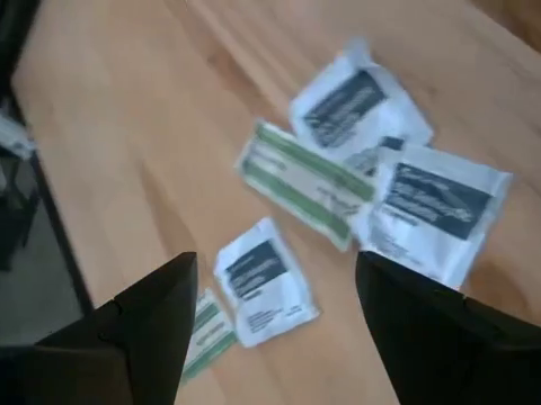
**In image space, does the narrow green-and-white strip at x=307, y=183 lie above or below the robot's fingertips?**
In the image, the narrow green-and-white strip at x=307, y=183 is above the robot's fingertips.

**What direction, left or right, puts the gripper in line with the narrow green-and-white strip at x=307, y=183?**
Relative to the gripper, the narrow green-and-white strip at x=307, y=183 is on the right.

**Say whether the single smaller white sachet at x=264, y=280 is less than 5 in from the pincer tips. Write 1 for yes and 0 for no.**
1

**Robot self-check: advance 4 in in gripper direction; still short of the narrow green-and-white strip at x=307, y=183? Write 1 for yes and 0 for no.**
0

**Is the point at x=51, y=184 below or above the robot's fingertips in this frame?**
In the frame, the point at x=51, y=184 is above the robot's fingertips.

